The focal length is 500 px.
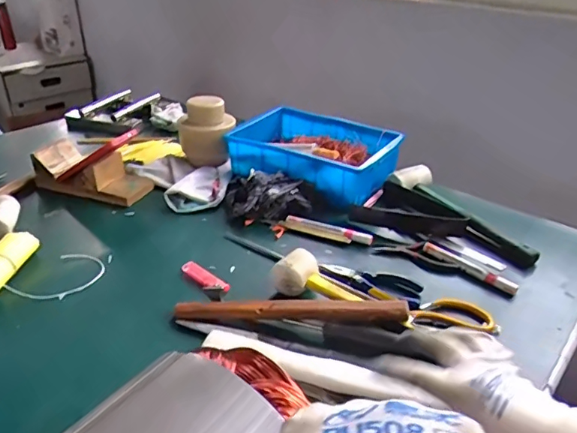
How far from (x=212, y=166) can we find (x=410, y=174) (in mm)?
379

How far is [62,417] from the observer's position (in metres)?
0.491

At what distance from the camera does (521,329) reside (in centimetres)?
65.9

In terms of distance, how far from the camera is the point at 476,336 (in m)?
0.453

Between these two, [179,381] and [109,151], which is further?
[109,151]

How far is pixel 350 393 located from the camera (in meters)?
0.511

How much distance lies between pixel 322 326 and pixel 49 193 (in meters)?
0.584

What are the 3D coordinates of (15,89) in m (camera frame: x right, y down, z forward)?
(-1.333, -0.619, 2.432)

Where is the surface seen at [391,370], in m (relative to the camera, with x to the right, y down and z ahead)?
(0.090, 0.135, 0.437)

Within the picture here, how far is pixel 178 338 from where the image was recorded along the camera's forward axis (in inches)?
23.12

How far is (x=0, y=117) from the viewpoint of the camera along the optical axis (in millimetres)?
2501

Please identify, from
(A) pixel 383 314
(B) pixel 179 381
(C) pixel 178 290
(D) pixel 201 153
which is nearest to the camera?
(B) pixel 179 381

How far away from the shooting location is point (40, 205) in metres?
0.861

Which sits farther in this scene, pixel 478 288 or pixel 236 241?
pixel 236 241

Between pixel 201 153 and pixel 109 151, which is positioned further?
pixel 201 153

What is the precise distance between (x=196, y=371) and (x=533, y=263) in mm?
631

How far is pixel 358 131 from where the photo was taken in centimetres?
100.2

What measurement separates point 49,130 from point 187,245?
1531 millimetres

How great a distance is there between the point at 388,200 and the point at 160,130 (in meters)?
0.573

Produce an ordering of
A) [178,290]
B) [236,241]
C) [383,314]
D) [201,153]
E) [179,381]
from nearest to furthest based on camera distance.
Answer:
[179,381]
[383,314]
[178,290]
[236,241]
[201,153]

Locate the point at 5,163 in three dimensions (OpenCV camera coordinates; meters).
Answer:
(-1.131, -0.210, 1.993)

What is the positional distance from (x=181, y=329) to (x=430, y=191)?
510 millimetres

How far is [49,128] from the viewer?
201.6 centimetres
